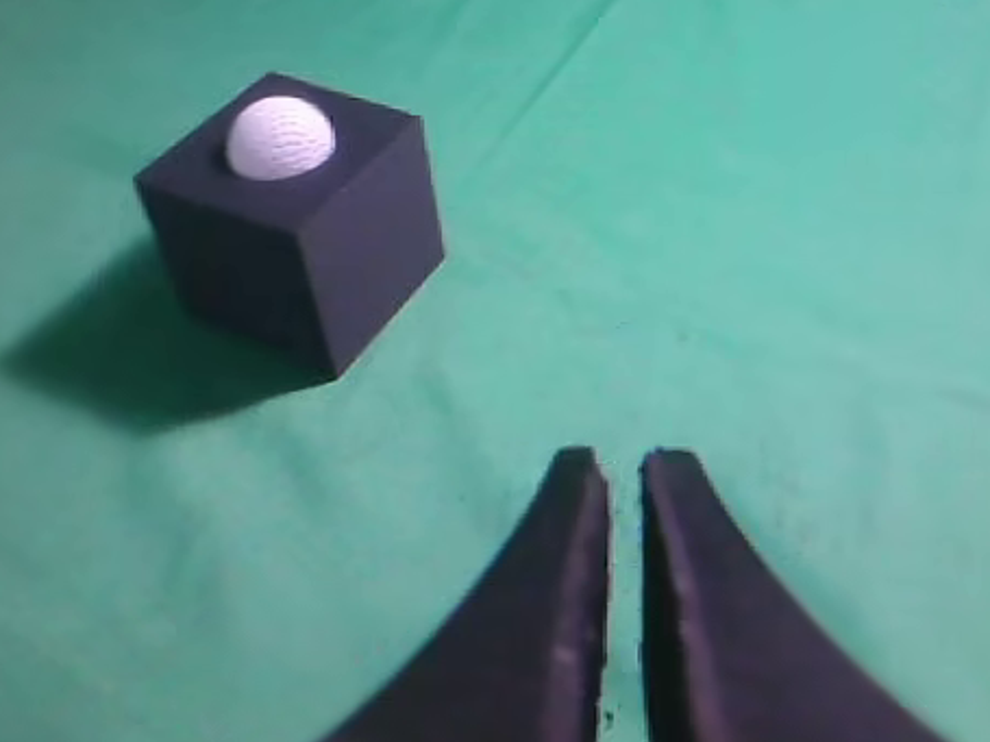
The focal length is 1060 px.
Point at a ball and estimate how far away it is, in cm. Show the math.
Pixel: (279, 138)
Edges: (227, 138), (333, 138)
Size in pixels = 333 - 227 = 106 px
Actual size: about 4.0 cm
Depth = focal length * actual size / size in pixels = 1060 * 4.0 / 106 = 40.0 cm
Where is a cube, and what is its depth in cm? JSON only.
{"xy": [299, 227], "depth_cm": 39.4}
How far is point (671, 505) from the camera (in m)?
0.099
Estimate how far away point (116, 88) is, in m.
0.621
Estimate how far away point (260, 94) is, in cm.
45.6
